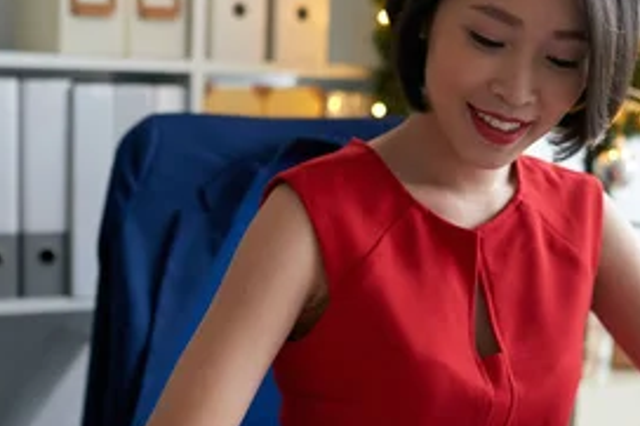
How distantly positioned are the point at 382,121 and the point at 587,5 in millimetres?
521

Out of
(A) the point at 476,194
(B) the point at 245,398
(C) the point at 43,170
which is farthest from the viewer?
(C) the point at 43,170

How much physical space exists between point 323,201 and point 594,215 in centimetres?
32

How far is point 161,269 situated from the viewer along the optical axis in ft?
5.02

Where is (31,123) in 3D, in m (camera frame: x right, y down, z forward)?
(-0.51, -0.16, 2.40)

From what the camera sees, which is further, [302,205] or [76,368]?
[76,368]

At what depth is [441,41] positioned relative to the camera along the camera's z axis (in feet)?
4.12

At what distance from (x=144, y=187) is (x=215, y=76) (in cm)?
121

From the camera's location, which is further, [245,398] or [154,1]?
[154,1]

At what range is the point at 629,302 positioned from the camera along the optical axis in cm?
141

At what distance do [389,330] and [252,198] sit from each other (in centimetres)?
35

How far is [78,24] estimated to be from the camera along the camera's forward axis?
242cm

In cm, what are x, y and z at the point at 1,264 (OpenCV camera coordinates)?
(-57, 9, 242)

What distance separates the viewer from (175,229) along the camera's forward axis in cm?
154

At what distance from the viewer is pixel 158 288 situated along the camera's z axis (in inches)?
60.0

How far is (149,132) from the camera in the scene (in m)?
1.55

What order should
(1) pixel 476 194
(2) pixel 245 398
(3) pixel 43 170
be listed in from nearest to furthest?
1. (2) pixel 245 398
2. (1) pixel 476 194
3. (3) pixel 43 170

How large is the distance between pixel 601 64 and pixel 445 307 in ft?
0.91

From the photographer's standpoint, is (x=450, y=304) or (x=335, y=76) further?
(x=335, y=76)

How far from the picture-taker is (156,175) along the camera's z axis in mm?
1545

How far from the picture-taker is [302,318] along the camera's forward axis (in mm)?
1318

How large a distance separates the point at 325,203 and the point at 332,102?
1328 millimetres

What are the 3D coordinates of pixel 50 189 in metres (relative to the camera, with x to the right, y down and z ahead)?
(-0.48, -0.04, 2.43)
